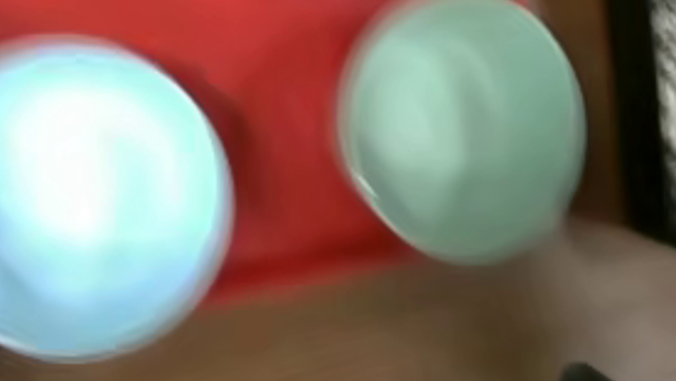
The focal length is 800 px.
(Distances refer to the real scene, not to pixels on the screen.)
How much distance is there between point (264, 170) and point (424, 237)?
81mm

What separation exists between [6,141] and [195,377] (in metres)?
0.14

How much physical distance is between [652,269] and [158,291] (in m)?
0.28

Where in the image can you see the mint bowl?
[463,124]

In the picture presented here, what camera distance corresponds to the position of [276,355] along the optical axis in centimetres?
38.2

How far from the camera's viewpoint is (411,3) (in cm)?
39.4

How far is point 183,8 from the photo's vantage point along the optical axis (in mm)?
353

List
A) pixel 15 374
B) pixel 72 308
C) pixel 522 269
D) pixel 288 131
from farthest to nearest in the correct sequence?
pixel 522 269 → pixel 288 131 → pixel 15 374 → pixel 72 308

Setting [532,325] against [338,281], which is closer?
[338,281]

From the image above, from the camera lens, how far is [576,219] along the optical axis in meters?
0.44

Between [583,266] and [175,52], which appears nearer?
[175,52]

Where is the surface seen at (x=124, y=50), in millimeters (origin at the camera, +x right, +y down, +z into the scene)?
(-95, -62, 345)

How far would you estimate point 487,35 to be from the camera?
14.76 inches

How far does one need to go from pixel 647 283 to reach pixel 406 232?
0.16 m

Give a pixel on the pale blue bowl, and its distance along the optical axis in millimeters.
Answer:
(65,195), 331 millimeters

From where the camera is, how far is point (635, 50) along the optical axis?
41.9 cm

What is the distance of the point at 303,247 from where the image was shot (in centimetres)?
38.0

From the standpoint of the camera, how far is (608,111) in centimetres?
44.3

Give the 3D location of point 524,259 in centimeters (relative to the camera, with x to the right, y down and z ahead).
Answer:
(9.6, 3.5, 42.9)
